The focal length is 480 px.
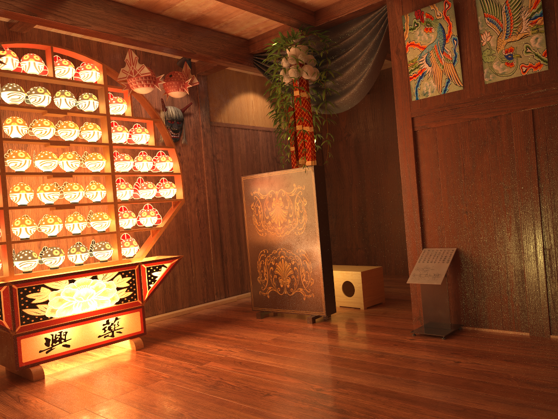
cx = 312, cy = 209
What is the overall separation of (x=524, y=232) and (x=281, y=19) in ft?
7.84

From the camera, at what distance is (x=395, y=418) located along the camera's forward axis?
6.70ft

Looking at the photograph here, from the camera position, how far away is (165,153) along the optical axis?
4.70m

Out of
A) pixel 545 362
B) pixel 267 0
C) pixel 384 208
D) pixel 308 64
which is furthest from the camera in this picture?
pixel 384 208

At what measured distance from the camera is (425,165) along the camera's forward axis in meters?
3.45

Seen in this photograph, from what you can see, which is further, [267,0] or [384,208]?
[384,208]

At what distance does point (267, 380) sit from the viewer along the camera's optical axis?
2.63 meters

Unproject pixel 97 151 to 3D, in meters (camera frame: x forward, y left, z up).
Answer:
(4.18, 1.86, 0.50)

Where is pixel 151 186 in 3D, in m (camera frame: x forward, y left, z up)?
(3.84, 1.29, 0.18)

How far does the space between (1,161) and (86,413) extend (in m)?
1.71

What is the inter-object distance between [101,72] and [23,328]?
1883 millimetres

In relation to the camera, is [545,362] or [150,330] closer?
[545,362]

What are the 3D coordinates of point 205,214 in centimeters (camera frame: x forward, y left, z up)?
(501, 112, -5)

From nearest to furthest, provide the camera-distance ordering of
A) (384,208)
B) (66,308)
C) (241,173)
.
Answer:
(66,308), (241,173), (384,208)

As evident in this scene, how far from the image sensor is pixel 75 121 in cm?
405

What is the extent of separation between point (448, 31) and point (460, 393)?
2278 millimetres

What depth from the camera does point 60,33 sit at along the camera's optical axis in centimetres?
400

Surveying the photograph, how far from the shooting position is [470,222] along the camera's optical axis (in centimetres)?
326

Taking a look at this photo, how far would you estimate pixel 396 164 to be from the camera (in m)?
5.86

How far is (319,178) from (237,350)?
146 centimetres

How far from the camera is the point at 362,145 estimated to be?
6.16 meters

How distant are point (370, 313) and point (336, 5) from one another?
8.26 feet

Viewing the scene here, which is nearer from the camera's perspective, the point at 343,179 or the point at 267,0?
the point at 267,0
